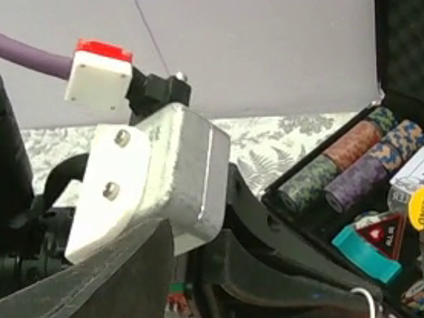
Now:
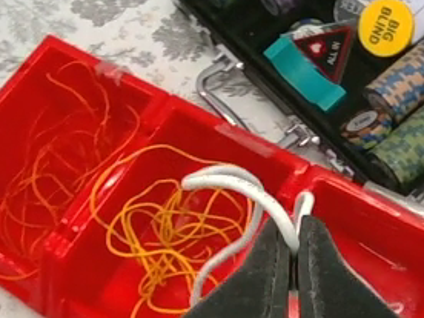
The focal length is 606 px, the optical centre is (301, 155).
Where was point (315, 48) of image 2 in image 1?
[374, 234]
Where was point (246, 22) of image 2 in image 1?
[317, 220]
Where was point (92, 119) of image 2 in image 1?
hidden
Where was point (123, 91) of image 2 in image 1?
hidden
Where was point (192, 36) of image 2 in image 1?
hidden
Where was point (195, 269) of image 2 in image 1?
out of view
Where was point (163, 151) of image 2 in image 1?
out of view
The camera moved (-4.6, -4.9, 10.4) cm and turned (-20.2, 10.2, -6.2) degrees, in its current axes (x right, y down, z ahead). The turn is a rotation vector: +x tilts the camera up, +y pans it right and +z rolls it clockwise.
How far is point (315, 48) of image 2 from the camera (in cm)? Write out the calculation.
In image 1: (374, 234)
Lens distortion: small
Corrected for the turn = (374, 234) rotated by (20.2, -10.2, 6.2) degrees = (268, 19)
Shift in x = 268 - 315 = -47 px
Pixels from centre = 268 - 301 = -33 px
Depth = (focal length * move right - pixels from centre * move ahead) / shift = (606 * (-4.6) - (-33) * 10.4) / (-47) = (-2787.6 - (-343.2)) / (-47) = -2444.4 / (-47) = 52.0 cm
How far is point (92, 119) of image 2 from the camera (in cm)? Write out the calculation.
In image 1: hidden, so can't triangulate
Estimated depth ~ 52.0 cm
